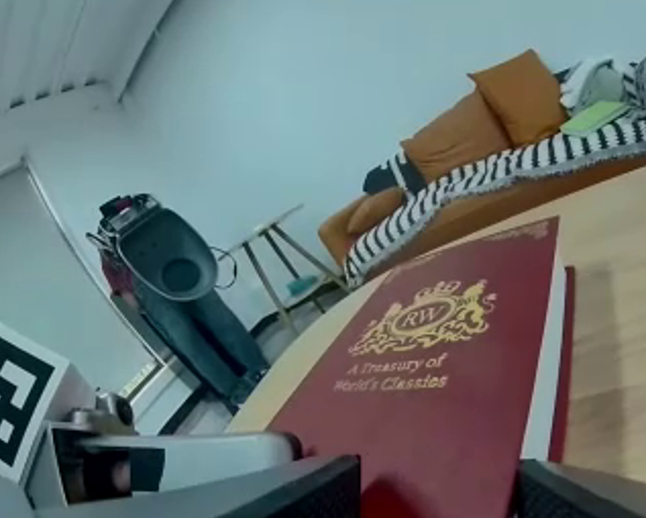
(1) What is the direct line distance between the surface at (516, 147) and the surface at (349, 105) in millimetres? Digits only.
Solution: 1073
(2) How much is the distance from the surface at (420, 211) to the surface at (636, 58) in millimetres? Digits only.
Solution: 1403
(3) Where along the depth axis is the surface at (349, 105), counting from the camera in millimetres? Digits only.
Solution: 1897
(4) Tell me the distance from the viewpoint to the surface at (420, 211). (Unit: millimetres) Digits only.
Solution: 1296
